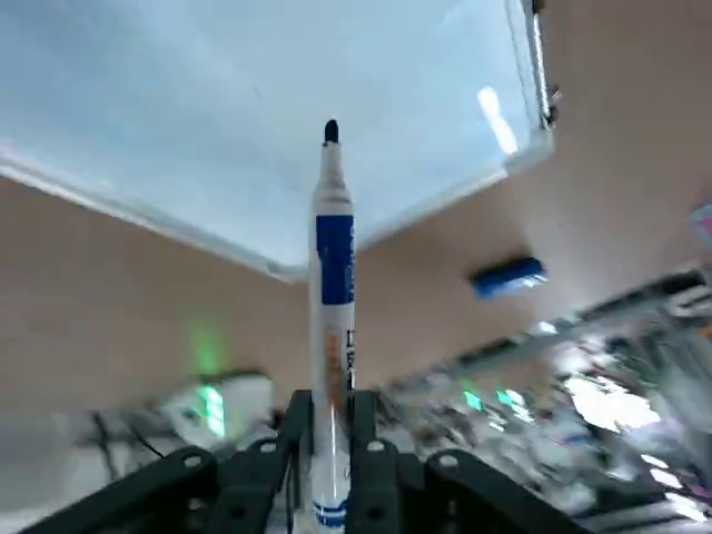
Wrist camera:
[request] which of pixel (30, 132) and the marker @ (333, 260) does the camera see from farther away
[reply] pixel (30, 132)
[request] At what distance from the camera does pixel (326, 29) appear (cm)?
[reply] 22.9 centimetres
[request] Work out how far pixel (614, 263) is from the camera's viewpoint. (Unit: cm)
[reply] 89.6 centimetres
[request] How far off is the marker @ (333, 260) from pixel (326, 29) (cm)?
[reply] 16.0 centimetres
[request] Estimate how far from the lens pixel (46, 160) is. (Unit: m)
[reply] 0.249 metres
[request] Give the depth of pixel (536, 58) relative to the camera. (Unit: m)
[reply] 0.283 metres
